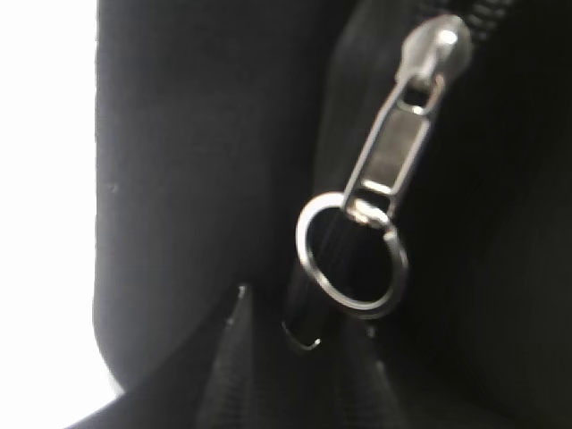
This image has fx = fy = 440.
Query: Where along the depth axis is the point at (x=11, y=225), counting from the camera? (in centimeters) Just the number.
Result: 18
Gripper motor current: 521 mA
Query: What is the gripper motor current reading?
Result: 521 mA
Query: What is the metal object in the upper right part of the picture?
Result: A zipper pull
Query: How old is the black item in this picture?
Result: I can't tell its age from a photo.
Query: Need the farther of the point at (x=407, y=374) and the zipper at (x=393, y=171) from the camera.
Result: zipper at (x=393, y=171)
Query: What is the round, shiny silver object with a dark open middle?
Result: A metal ring
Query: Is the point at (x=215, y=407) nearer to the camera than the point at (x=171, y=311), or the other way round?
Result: point at (x=215, y=407)
